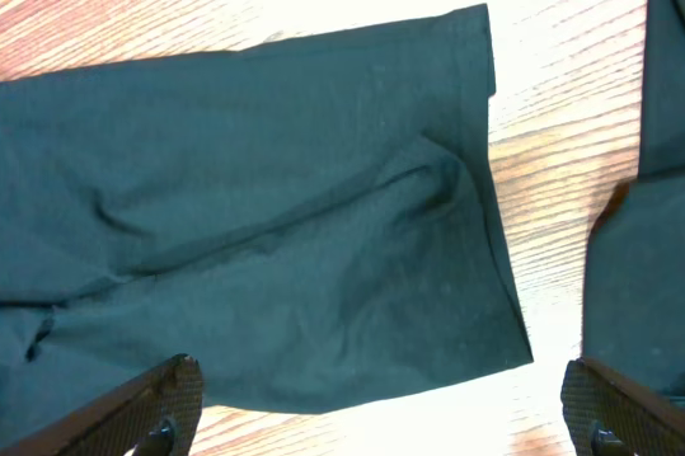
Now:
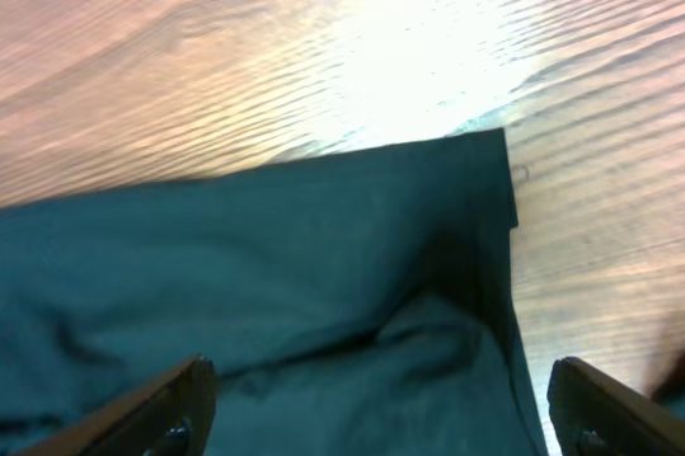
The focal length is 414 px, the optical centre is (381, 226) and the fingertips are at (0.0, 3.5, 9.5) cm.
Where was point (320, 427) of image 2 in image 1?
[325, 276]
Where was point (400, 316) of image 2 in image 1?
[393, 162]
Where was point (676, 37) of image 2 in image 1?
out of view
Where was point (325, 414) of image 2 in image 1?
[329, 264]
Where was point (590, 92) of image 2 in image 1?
out of view
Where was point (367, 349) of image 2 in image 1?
[364, 198]
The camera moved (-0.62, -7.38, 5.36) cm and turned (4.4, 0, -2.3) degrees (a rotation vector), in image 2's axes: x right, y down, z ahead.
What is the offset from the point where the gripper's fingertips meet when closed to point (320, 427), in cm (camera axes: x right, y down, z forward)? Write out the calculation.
Same point in image 1: (325, 276)
Lens distortion: small
Corrected for the turn = (325, 276) rotated by (-4.4, 0, 2.3) degrees = (322, 306)
Shift in y = 306 − 427 = -121 px
Pixels from centre = 306 − 226 = 80 px
Depth = (focal length × move down − pixels from centre × move ahead) ÷ shift = (414 × (-7.38) − 80 × 5.36) ÷ (-121) = (-3055.32 − 428.8) ÷ (-121) = -3484.12 ÷ (-121) = 28.8 cm
Right of the camera = (x − centre x) × depth ÷ focal length = (320 − 381) × 28.8 ÷ 414 = -4.2 cm
Down from the camera = (y − centre y) × depth ÷ focal length = (427 − 226) × 28.8 ÷ 414 = 14.0 cm
Offset = (right, down, depth) − fingertips = (-4.2, 14.0, 28.8) − (0.0, 3.5, 9.5) = (-4.2, 10.5, 19.3) cm
Would the fingertips close on that exact spot? no
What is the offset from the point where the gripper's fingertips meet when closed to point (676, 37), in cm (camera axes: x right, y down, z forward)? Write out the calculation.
Same point in image 1: out of view, so can't triangulate
Estimated depth ≈ 20.2 cm
Right of the camera ≈ 14.6 cm
Down from the camera ≈ -9.4 cm
Offset = (right, down, depth) − fingertips = (14.6, -9.4, 20.2) − (0.0, 3.5, 9.5) = (14.6, -12.9, 10.7) cm
Would the fingertips close on that exact spot? no
